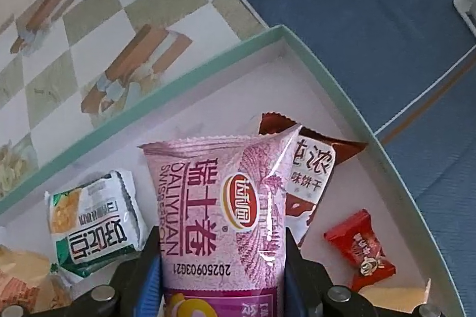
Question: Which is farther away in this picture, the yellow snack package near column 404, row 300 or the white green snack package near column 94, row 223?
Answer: white green snack package

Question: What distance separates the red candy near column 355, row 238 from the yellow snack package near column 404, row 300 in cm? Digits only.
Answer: 4.5

